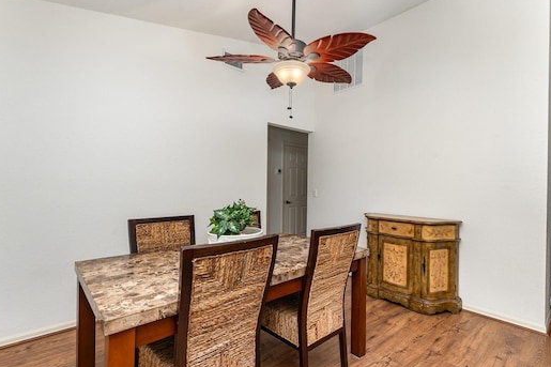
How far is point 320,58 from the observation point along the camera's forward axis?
200 cm

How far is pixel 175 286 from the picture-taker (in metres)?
1.33

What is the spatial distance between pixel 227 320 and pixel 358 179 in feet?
9.43

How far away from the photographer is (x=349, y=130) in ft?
12.7

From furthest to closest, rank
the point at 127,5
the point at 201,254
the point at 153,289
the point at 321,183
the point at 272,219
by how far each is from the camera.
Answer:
the point at 272,219 → the point at 321,183 → the point at 127,5 → the point at 153,289 → the point at 201,254

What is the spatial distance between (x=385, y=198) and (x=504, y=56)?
1759 mm

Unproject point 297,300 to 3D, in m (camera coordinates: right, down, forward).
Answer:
(0.15, 0.75, 1.89)

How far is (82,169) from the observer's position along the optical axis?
2.71 meters

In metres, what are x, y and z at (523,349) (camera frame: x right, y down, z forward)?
(1.83, 1.22, 2.01)

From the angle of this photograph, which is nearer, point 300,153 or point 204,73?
point 204,73

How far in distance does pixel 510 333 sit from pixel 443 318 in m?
0.50

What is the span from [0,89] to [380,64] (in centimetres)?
358

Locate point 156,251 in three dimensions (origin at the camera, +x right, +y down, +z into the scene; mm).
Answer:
(-779, 455, 2022)

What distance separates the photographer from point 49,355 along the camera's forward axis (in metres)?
2.23

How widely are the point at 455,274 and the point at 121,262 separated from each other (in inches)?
111

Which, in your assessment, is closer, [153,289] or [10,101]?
[153,289]

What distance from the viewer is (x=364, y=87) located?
12.1 feet

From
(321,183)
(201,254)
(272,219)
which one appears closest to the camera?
(201,254)

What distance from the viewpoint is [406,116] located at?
10.5 feet

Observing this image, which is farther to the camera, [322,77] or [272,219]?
[272,219]

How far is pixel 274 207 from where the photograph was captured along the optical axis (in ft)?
17.2

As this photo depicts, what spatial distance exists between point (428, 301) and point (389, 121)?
1.97 metres

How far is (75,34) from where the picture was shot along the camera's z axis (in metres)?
2.69
